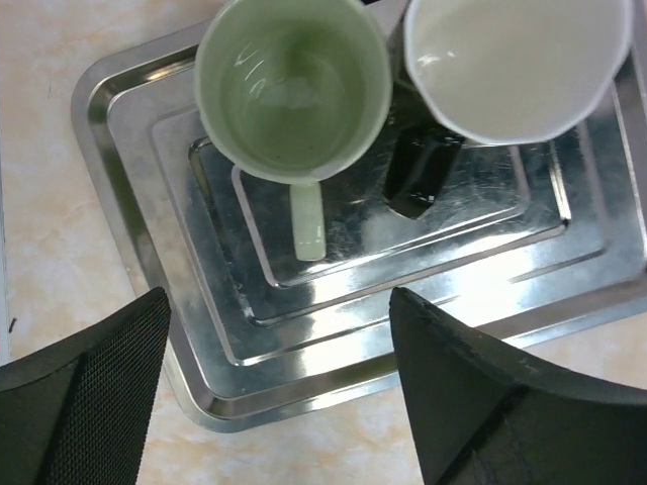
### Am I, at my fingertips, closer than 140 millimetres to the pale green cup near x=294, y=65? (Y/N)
N.

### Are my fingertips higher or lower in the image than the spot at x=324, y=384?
Higher.

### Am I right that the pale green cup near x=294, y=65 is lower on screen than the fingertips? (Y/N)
N.

